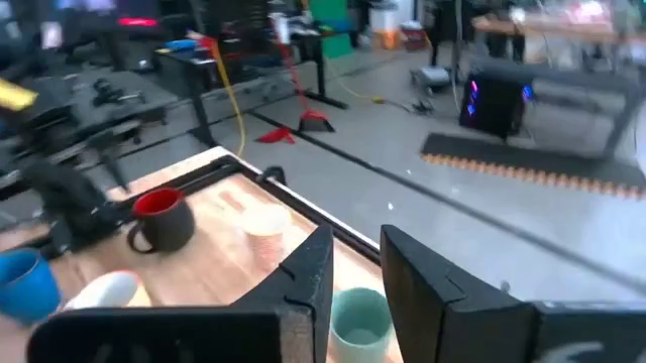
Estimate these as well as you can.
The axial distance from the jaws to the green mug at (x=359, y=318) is 0.293 meters.
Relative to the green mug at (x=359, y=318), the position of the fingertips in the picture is higher.
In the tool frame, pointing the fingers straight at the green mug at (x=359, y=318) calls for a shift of 0.034 meters to the right and 0.307 meters down.
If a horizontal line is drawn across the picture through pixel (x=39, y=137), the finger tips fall below it.
